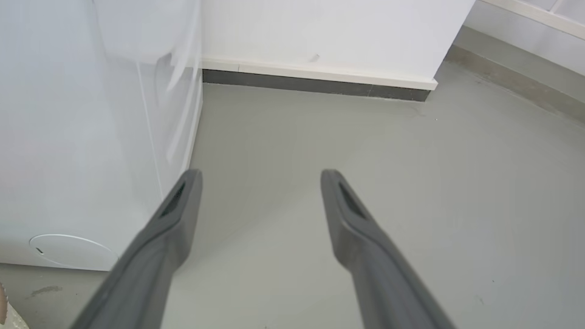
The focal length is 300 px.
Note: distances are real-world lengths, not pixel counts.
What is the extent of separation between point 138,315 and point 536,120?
126.4 centimetres

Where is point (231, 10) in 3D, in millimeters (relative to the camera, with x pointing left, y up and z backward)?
(154, 392, -741)

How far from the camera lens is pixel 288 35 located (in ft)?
2.621

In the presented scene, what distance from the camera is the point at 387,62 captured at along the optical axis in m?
0.879

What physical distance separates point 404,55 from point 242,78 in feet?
1.518

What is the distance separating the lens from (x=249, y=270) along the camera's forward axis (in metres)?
0.507

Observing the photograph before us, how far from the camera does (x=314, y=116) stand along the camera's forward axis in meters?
0.842

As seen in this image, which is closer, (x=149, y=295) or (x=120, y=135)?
(x=149, y=295)

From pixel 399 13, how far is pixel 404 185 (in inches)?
17.23

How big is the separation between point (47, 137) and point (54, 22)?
4.30 inches

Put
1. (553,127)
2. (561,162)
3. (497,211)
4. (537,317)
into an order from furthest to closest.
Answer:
1. (553,127)
2. (561,162)
3. (497,211)
4. (537,317)

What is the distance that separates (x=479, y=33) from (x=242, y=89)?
1.106m

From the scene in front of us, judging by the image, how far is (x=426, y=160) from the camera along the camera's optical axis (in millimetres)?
786

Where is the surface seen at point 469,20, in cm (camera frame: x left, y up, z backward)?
(-74.9, 61.3, -133.1)

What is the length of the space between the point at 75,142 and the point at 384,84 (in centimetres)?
84.7

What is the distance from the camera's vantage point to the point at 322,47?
82.9 cm

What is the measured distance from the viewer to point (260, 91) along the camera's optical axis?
88.6cm

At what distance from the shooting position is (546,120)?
102.8 cm

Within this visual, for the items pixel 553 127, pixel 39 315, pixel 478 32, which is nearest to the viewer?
pixel 39 315

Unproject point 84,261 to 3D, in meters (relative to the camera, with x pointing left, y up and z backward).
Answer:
(0.299, -0.142, -0.398)

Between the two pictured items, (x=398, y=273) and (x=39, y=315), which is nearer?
(x=398, y=273)

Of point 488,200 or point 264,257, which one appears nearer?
point 264,257

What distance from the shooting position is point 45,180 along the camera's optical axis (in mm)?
268
